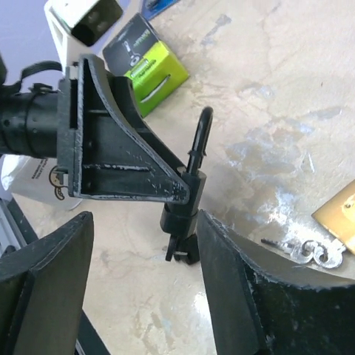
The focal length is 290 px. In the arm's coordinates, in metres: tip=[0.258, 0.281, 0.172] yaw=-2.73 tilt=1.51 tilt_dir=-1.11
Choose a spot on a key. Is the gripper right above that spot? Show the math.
Key: at (179, 250)
Spot straight below the gripper: (265, 284)
Error right in the picture ≈ -0.045 m
Error up in the picture ≈ 0.025 m
Picture right, in the arm's axes = (cos(yaw), sin(yaw)) = (cos(-2.73), sin(-2.73)) = (-0.916, -0.400)
Picture up, in the arm's axes = (-sin(yaw), cos(yaw)) = (0.400, -0.916)
Move = error right · picture right + error up · picture up = -0.045 · (-0.916, -0.400) + 0.025 · (0.400, -0.916) = (0.051, -0.005) m
Target = tip + move = (0.258, 0.281) + (0.051, -0.005) = (0.309, 0.276) m
Length of the move = √(0.051² + (-0.005)²) = 0.051 m
Lined up (within 0.02 m)? 0.051 ≥ 0.02, so no
